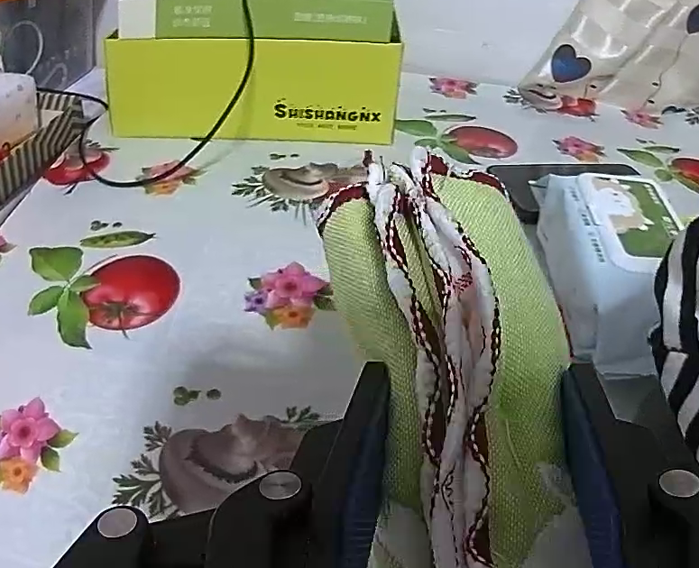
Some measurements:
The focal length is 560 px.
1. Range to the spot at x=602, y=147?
It's about 52.5 centimetres away.
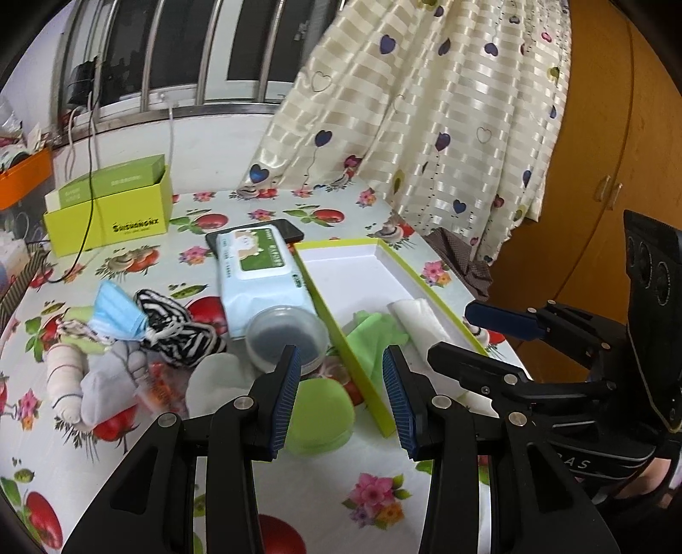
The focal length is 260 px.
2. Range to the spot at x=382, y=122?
It's about 54.0 centimetres away.
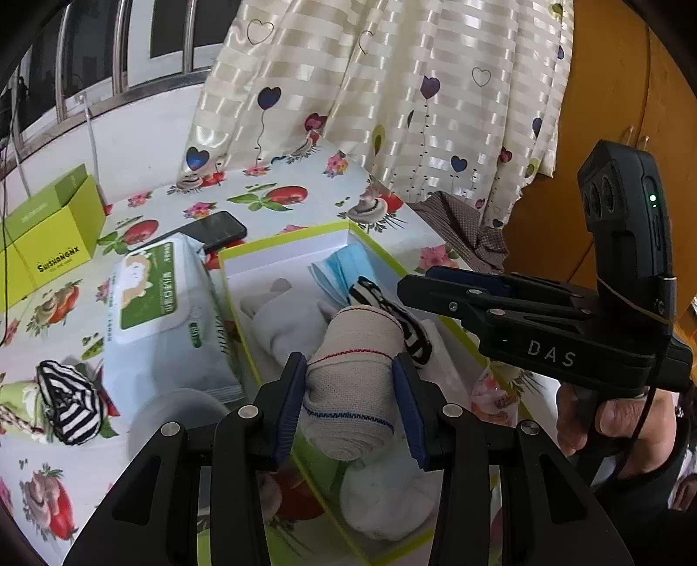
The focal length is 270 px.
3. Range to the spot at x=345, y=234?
It's about 30.6 centimetres away.
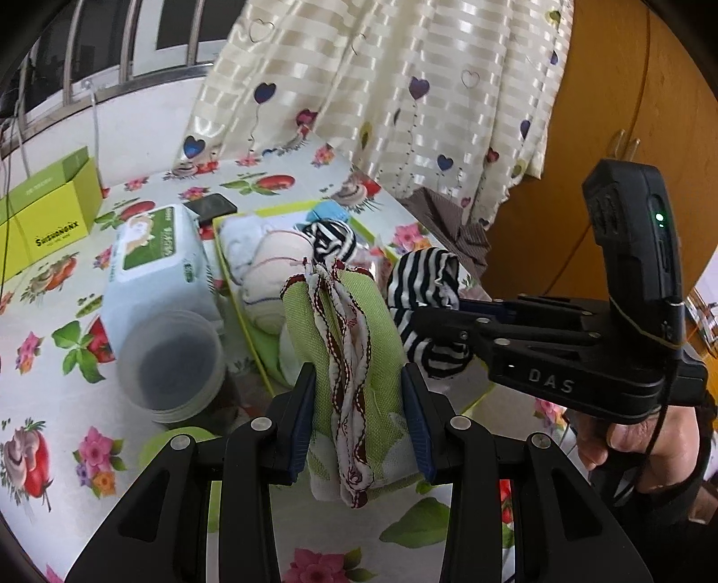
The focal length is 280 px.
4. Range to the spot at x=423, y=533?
It's about 12.7 centimetres away.
